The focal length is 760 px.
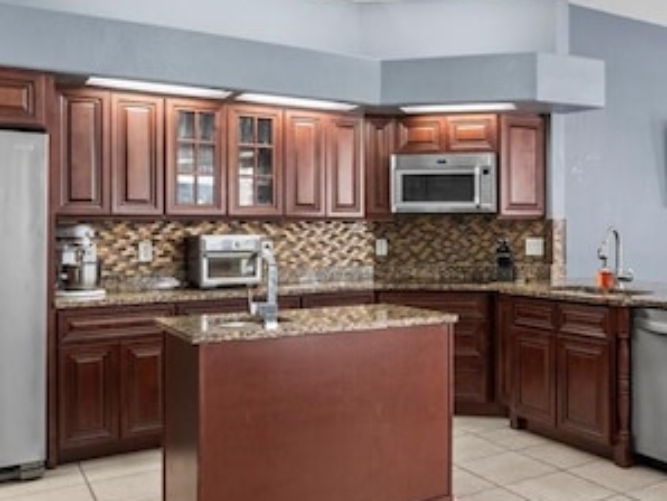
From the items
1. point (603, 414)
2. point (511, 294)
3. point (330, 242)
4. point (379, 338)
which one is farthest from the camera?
point (330, 242)

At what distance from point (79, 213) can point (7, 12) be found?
3.66 ft

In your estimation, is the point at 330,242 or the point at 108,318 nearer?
the point at 108,318

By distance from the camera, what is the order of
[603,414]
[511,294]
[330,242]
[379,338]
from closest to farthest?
[379,338] → [603,414] → [511,294] → [330,242]

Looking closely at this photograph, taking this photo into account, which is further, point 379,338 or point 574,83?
point 574,83

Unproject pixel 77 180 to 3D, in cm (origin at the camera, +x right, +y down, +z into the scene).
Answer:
(-141, -40, 471)

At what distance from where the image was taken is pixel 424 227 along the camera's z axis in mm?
5745

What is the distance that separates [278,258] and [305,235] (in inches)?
10.2

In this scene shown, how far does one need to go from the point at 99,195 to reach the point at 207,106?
2.83 ft

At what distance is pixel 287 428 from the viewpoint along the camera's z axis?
10.0 ft

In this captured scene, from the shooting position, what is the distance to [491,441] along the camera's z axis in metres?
4.54

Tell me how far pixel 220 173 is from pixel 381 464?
8.19ft

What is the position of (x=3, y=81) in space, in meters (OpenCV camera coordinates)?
(-1.65, -0.87, 4.32)

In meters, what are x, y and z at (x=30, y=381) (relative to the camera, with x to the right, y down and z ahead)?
(-1.52, 0.68, 4.34)

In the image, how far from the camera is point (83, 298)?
453 cm

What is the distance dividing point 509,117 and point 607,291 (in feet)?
5.37

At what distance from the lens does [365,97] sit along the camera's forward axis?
5.17m

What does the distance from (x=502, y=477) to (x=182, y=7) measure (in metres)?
3.52

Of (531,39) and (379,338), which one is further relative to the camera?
(531,39)

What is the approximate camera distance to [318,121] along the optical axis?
5.36 meters

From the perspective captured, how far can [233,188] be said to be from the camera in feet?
16.8

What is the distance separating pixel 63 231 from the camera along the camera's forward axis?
482cm

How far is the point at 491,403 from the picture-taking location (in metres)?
5.07
